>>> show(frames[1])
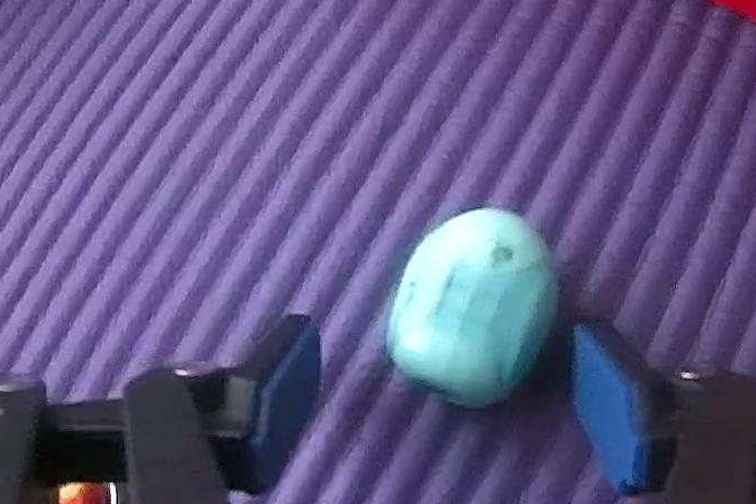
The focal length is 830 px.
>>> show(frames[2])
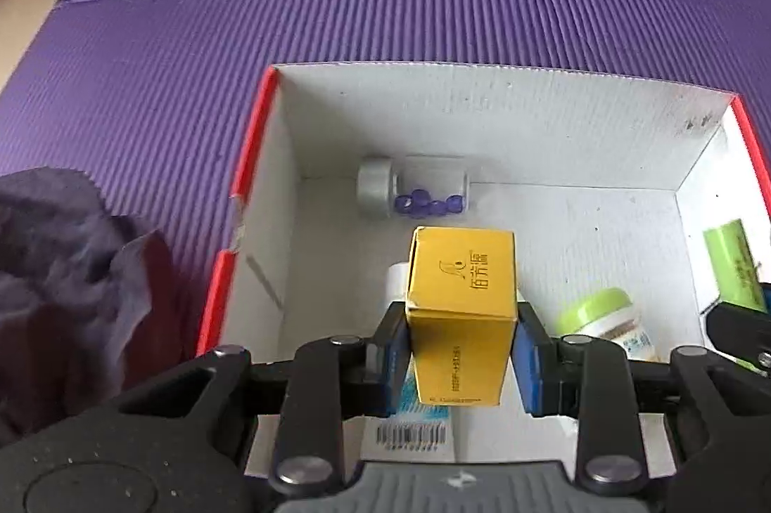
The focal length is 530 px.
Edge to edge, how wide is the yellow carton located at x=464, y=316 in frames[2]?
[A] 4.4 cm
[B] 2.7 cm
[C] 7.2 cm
B
